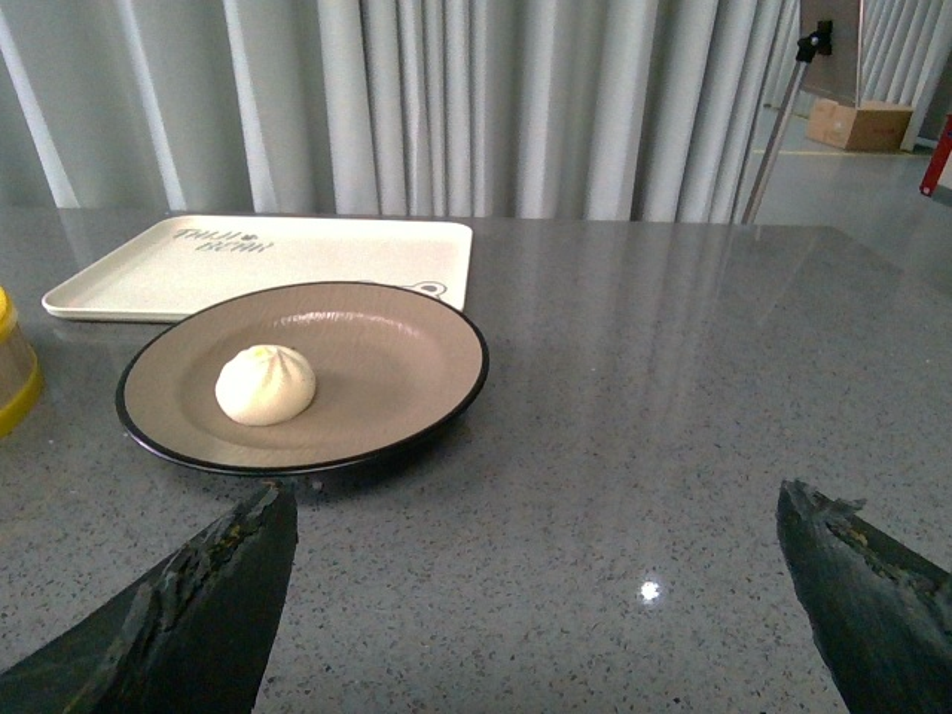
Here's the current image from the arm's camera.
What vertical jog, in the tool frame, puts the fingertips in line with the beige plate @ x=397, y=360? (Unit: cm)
down: 14.0 cm
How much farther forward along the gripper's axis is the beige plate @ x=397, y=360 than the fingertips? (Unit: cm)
about 29.1 cm
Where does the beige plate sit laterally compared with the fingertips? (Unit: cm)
left: 6.5 cm
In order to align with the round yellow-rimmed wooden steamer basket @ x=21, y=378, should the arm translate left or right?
left
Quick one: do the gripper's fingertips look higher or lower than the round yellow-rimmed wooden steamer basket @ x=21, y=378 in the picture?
lower
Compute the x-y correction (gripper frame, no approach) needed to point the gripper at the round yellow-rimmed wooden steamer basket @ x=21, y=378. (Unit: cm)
left: 31.9 cm; down: 13.9 cm
